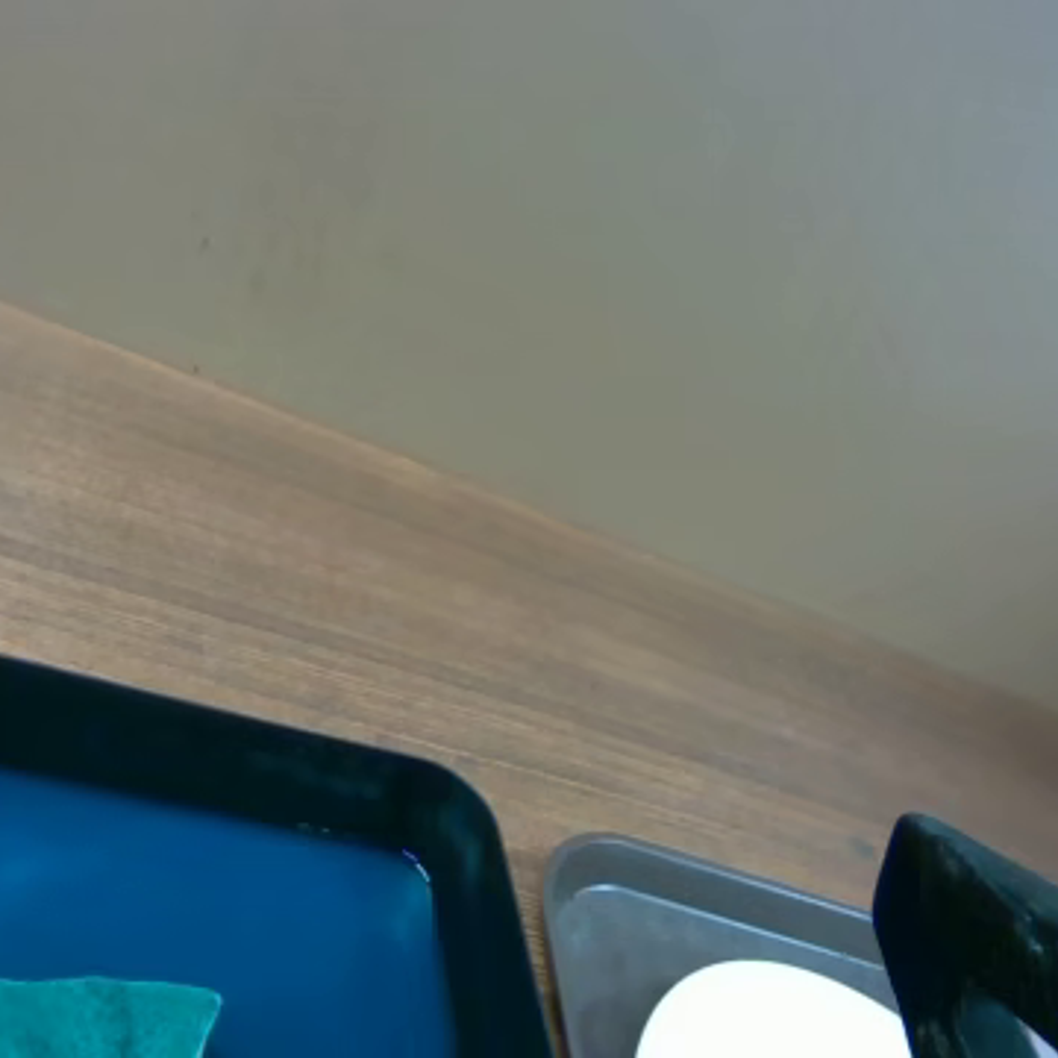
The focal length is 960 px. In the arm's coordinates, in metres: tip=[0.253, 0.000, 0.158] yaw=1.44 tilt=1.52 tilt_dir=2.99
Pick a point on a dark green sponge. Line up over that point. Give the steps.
Dark green sponge: pixel (130, 1009)
Where the gripper would land: below the image
Gap right in the image: about -0.005 m
Gap up in the image: about 0.070 m
Image right, in the arm's axes = (cos(yaw), sin(yaw)) = (cos(1.44), sin(1.44)) = (0.130, 0.991)
Image up, in the arm's axes = (-sin(yaw), cos(yaw)) = (-0.991, 0.130)
Move = gap right * image right + gap up * image up = -0.005 * (0.130, 0.991) + 0.070 * (-0.991, 0.130) = (-0.070, 0.004) m
New position = tip + move = (0.253, 0.000) + (-0.070, 0.004) = (0.183, 0.004) m
Length of the move = sqrt((-0.070)^2 + 0.004^2) = 0.070 m
Lined up already (within 0.02 m)? 0.070 >= 0.02, so no
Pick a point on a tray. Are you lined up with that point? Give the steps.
Tray: pixel (177, 841)
Where the gripper would land: below the image
Gap right in the image: about -0.001 m
Gap up in the image: about 0.148 m
Image right, in the arm's axes = (cos(yaw), sin(yaw)) = (cos(1.44), sin(1.44)) = (0.130, 0.991)
Image up, in the arm's axes = (-sin(yaw), cos(yaw)) = (-0.991, 0.130)
Move = gap right * image right + gap up * image up = -0.001 * (0.130, 0.991) + 0.148 * (-0.991, 0.130) = (-0.147, 0.018) m
New position = tip + move = (0.253, 0.000) + (-0.147, 0.018) = (0.106, 0.018) m
Length of the move = sqrt((-0.147)^2 + 0.018^2) = 0.148 m
Lined up (within 0.02 m)? 0.148 >= 0.02, so no
